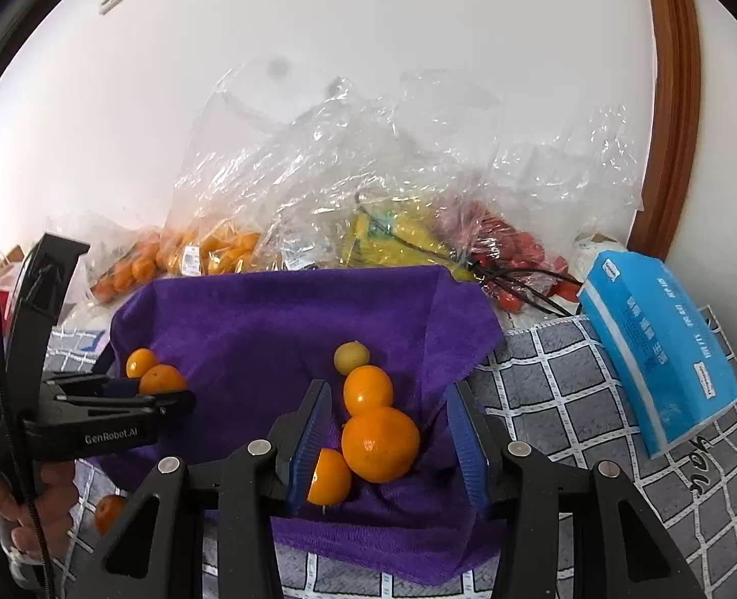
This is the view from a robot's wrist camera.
### Taking depth into account, what's the distance between the point at (x=405, y=114) and the point at (x=389, y=467)? Use centimetres.
About 22.2cm.

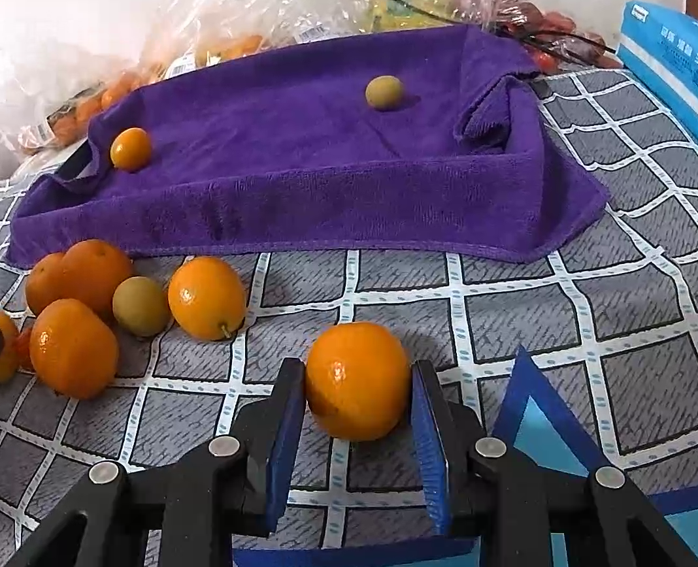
### Taking depth into account, what's the distance between the point at (x=338, y=537) and the point at (x=247, y=381)? Use centimetres.
About 6.6cm.

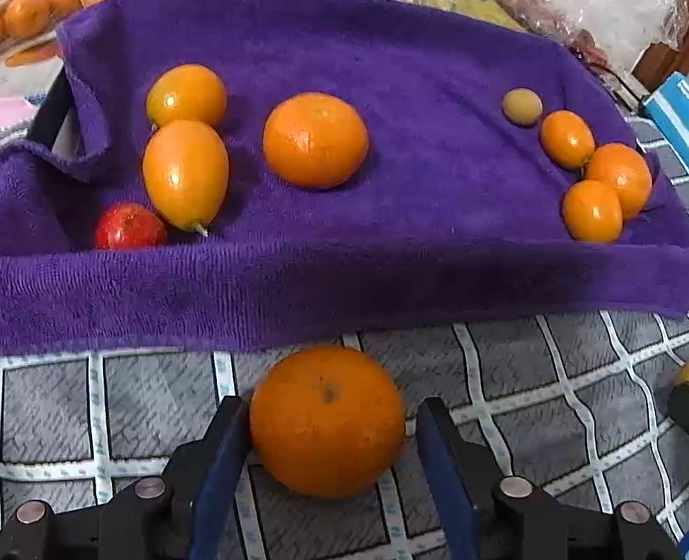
### Taking depth into account, what's the distance between the point at (x=123, y=436) and the point at (x=339, y=292)? Use centimetres.
About 7.8cm.

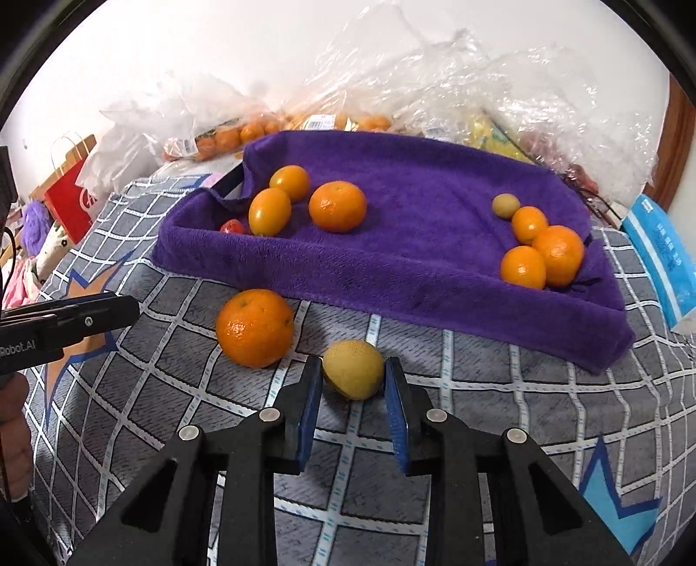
### Taking depth into account, what's the distance between the point at (x=187, y=198) and the point at (x=321, y=403)? Use centimetres.
About 19.0cm.

